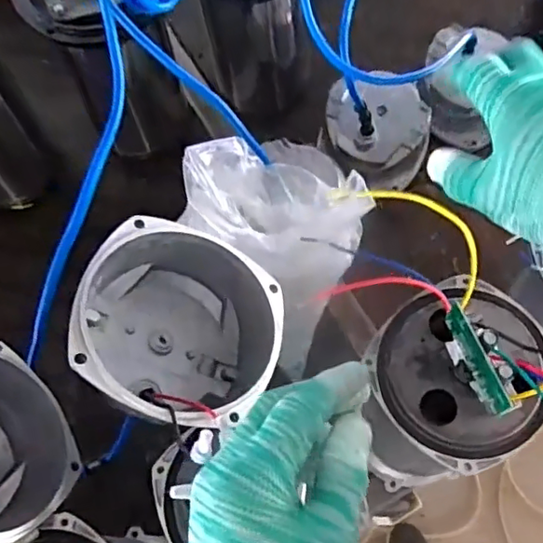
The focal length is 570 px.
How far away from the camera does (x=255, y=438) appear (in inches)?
9.88

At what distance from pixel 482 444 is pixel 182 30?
0.673m

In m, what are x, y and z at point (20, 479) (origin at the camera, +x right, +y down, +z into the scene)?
(-0.190, 0.159, 0.426)

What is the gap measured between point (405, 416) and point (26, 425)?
0.286 metres

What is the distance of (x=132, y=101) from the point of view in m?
0.737

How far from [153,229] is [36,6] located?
334 mm

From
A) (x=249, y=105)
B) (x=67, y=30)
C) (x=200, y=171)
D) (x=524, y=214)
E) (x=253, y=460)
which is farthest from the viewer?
(x=249, y=105)

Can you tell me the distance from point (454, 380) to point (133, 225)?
9.71 inches

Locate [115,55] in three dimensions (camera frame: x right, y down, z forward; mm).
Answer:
(-111, -151, 461)

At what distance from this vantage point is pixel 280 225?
610 mm

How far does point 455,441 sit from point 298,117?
0.565 m

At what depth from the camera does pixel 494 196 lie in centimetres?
32.2

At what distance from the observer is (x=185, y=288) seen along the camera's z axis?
455mm

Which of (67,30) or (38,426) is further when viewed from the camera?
(67,30)

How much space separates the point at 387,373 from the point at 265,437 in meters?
0.177

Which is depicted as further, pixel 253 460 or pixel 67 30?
pixel 67 30

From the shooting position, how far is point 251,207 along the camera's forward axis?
60.5 cm

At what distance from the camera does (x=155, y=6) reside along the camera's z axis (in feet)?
1.506

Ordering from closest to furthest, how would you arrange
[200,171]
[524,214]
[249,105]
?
[524,214]
[200,171]
[249,105]

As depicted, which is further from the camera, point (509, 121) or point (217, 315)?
point (217, 315)

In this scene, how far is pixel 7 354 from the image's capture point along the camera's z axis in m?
0.419

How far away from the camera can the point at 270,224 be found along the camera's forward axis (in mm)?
608

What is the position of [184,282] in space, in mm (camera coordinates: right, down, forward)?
(-66, 12, 456)
